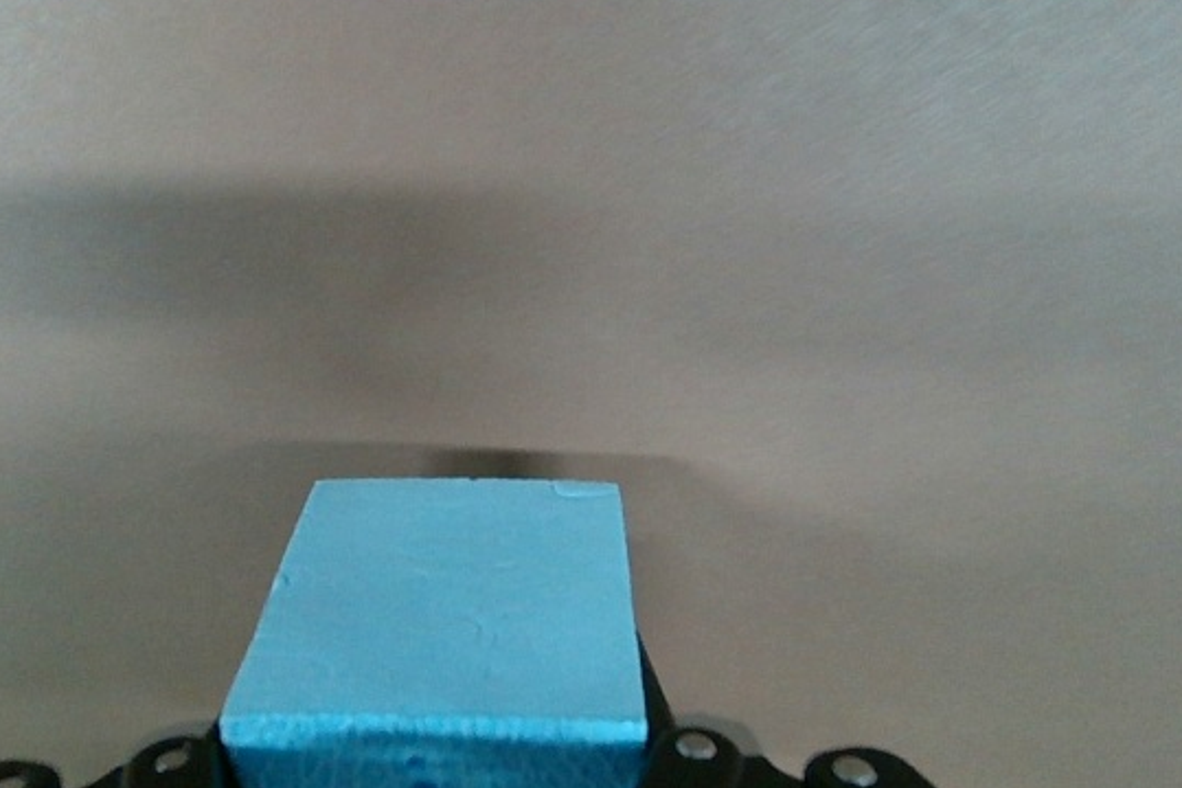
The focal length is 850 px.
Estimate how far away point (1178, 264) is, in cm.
17.3
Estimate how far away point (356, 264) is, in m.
0.192
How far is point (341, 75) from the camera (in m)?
0.182
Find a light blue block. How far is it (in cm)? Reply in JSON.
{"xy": [433, 716], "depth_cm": 11.0}
